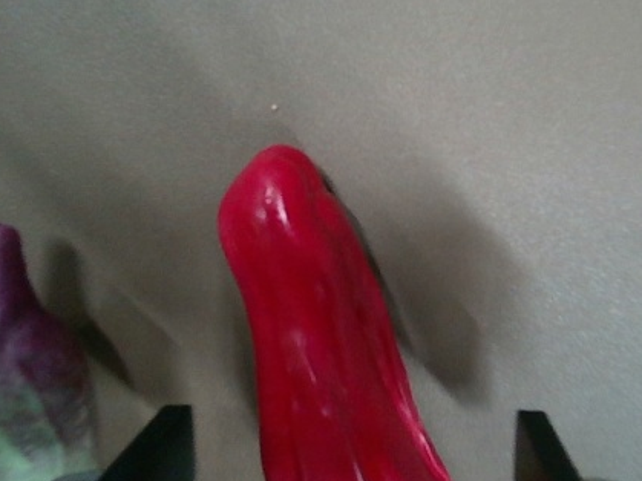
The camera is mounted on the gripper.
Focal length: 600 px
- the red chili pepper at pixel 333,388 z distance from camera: 5.1 inches
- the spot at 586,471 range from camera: 6.6 inches
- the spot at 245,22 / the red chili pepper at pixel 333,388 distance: 3.4 inches
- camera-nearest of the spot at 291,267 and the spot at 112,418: The spot at 291,267
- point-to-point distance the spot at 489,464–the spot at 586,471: 1.1 inches
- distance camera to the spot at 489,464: 6.6 inches
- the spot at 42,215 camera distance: 6.2 inches
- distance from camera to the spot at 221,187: 6.0 inches
